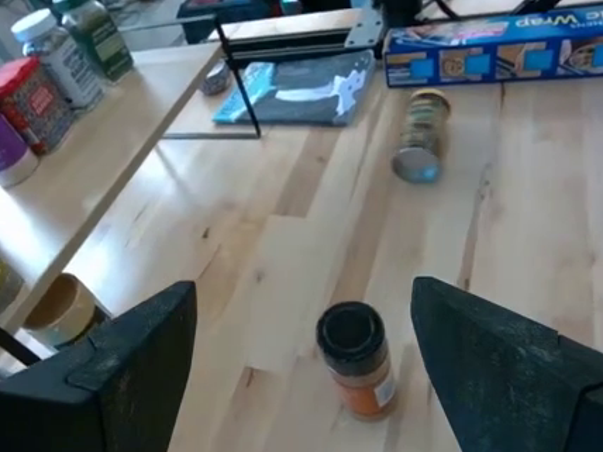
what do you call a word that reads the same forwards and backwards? it's called a palindrome.
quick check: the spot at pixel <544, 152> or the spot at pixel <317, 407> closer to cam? spot at pixel <317, 407>
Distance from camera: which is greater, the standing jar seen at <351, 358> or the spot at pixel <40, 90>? spot at pixel <40, 90>
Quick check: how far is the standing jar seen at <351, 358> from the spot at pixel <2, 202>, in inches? 14.3
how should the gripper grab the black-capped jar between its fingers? gently, around its sides
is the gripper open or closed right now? it's open
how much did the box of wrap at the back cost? can't tell from the photo
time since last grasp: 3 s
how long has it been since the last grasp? 3 seconds
